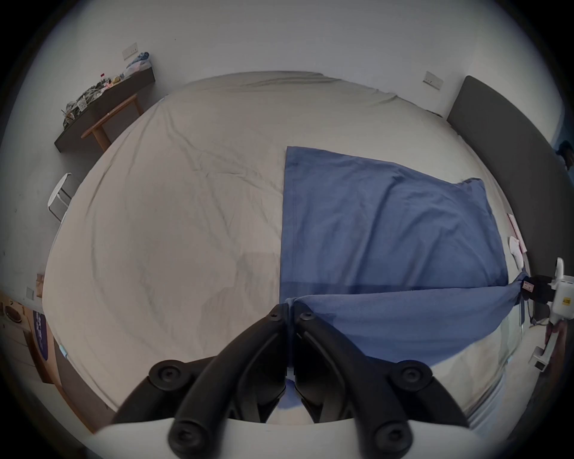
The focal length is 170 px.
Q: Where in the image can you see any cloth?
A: (389,222)
